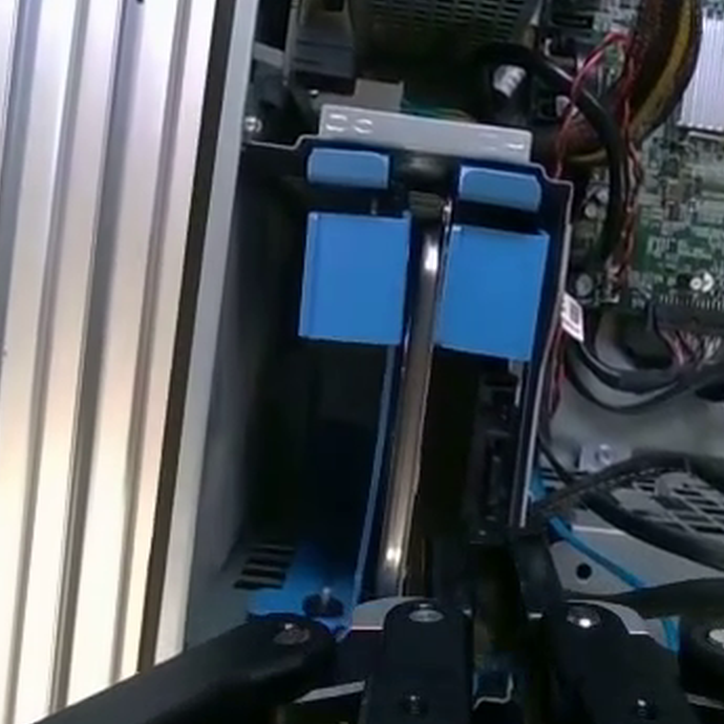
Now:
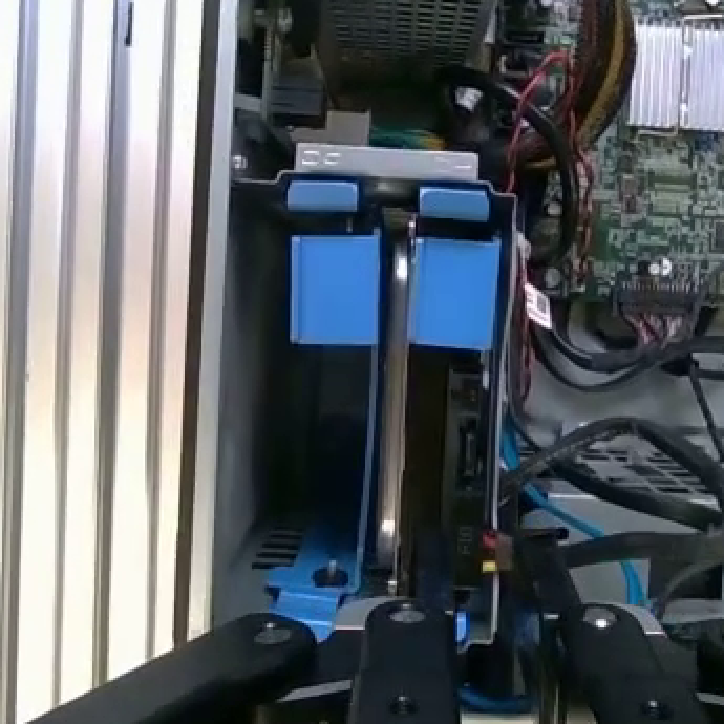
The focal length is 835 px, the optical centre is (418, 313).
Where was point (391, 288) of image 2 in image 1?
[418, 281]
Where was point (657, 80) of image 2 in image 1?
[713, 79]
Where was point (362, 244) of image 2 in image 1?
[389, 227]
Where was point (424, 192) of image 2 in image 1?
[466, 171]
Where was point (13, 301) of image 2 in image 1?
out of view
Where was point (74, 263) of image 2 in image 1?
[64, 234]
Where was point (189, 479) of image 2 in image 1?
[169, 490]
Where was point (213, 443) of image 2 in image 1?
[199, 449]
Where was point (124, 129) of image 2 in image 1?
[129, 92]
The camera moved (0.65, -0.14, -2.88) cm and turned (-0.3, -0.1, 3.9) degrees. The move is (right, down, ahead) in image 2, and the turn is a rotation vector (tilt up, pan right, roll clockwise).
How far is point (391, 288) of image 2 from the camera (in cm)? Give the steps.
Match in image 1: (418, 281)
Lens distortion: small
Without the rotation = (418, 281) rotated by (0.3, 0.1, -3.9) degrees = (417, 277)
Shift in x = 417 - 391 = 26 px
Pixels from centre = 417 - 418 = -1 px
Depth = (focal length * move right - pixels from centre * move ahead) / shift = (835 * 0.65 - (-1) * (-2.88)) / 26 = (542.75 - 2.88) / 26 = 539.87 / 26 = 20.8 cm
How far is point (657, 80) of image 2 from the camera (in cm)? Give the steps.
Match in image 1: (713, 79)
Lens distortion: small
Without the rotation = (713, 79) rotated by (0.3, 0.1, -3.9) degrees = (698, 55)
Shift in x = 698 - 657 = 41 px
Pixels from centre = 698 - 418 = 280 px
Depth = (focal length * move right - pixels from centre * move ahead) / shift = (835 * 0.65 - 280 * (-2.88)) / 41 = (542.75 - (-806.4)) / 41 = 1349.15 / 41 = 32.9 cm
